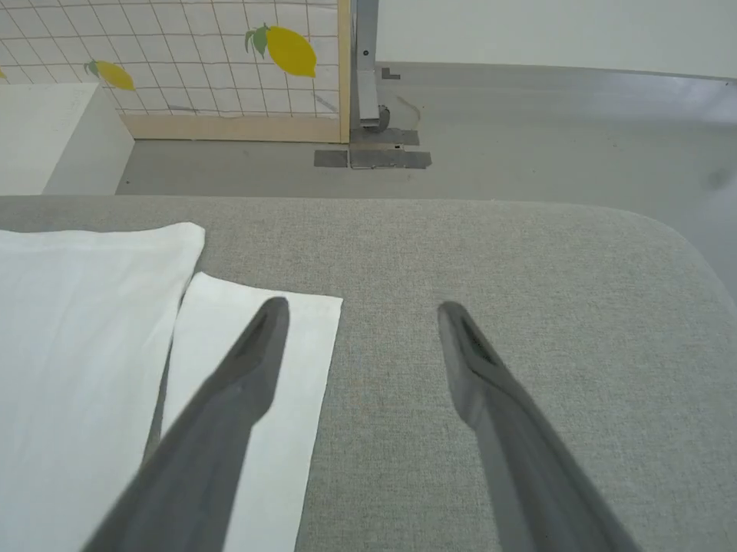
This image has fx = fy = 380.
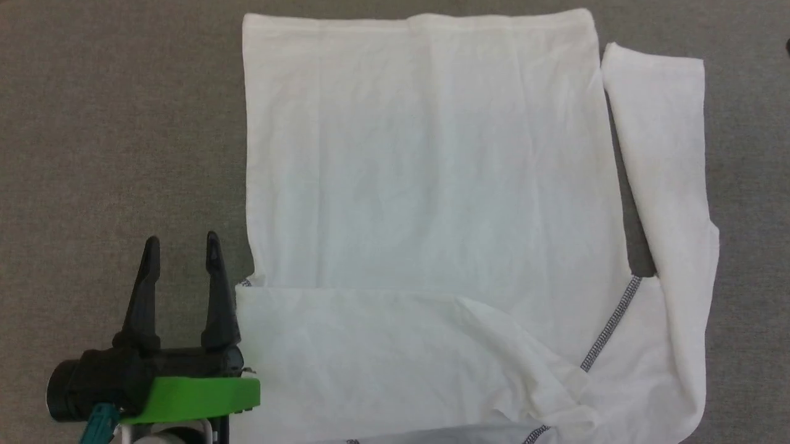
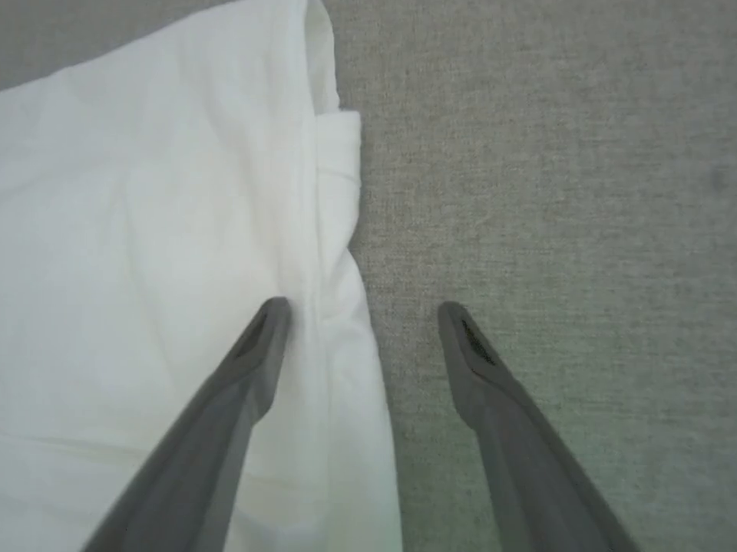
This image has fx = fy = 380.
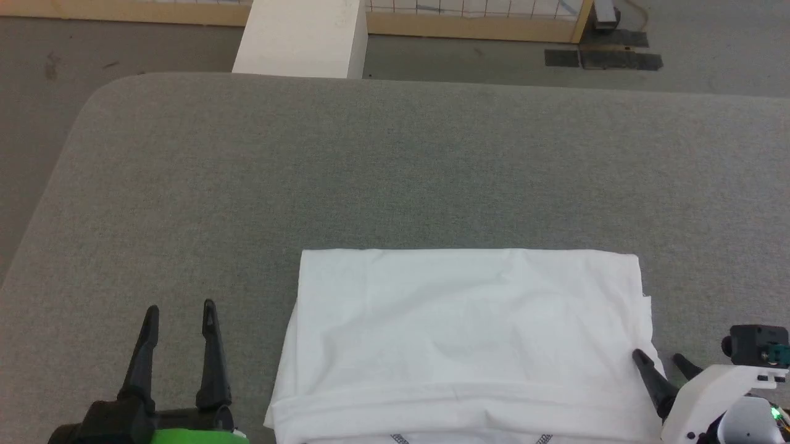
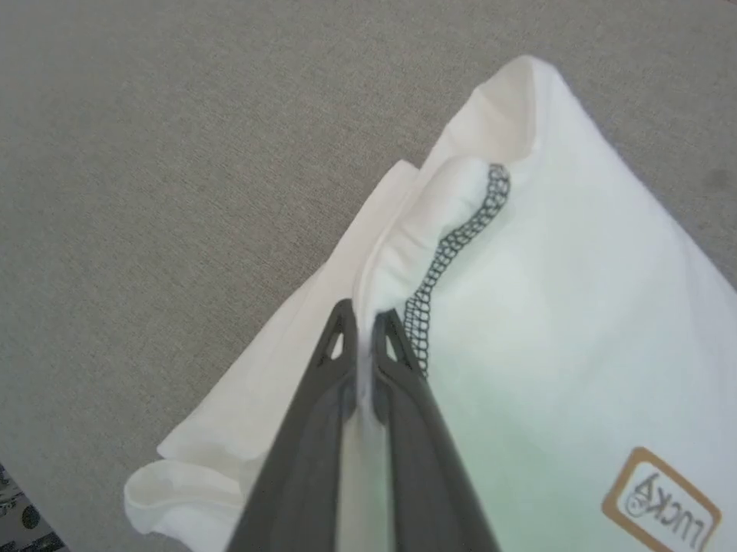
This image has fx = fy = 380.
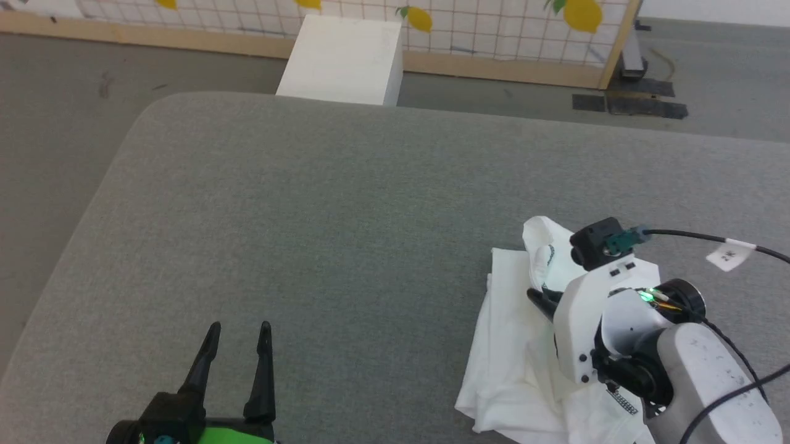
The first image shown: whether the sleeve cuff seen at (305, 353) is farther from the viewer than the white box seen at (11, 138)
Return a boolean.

false

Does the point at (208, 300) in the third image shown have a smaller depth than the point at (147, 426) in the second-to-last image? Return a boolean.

true

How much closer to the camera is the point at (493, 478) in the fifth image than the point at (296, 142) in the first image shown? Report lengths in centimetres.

68.6 centimeters

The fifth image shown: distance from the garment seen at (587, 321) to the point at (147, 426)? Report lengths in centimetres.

20.0 centimeters

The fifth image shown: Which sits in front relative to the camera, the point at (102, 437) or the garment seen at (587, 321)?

the garment seen at (587, 321)

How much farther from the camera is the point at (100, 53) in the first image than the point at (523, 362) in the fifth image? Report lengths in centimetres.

48.8 centimeters

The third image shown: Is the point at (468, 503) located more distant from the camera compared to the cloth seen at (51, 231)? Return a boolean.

false

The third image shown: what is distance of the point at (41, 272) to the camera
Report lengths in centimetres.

13.6 centimeters

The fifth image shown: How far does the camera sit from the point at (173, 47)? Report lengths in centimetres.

24.8 centimeters

